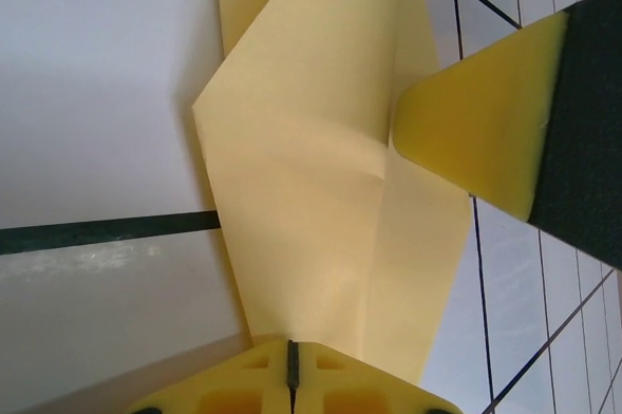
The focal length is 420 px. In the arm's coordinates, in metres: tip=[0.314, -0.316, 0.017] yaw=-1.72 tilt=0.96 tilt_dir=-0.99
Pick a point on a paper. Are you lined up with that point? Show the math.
Paper: pixel (360, 233)
Going straight down, the gripper lands at: (267, 356)
Gap right in the picture: about 0.028 m
Gap up in the picture: about 0.030 m
Picture right, in the arm's axes = (cos(yaw), sin(yaw)) = (cos(-1.72), sin(-1.72)) = (-0.149, -0.989)
Picture up, in the arm's axes = (-sin(yaw), cos(yaw)) = (0.989, -0.149)
Move = gap right * picture right + gap up * picture up = 0.028 * (-0.149, -0.989) + 0.030 * (0.989, -0.149) = (0.025, -0.032) m
Target = tip + move = (0.314, -0.316) + (0.025, -0.032) = (0.339, -0.348) m
Length of the move = sqrt(0.025^2 + (-0.032)^2) = 0.041 m
Lined up (within 0.02 m)? 0.041 >= 0.02, so no
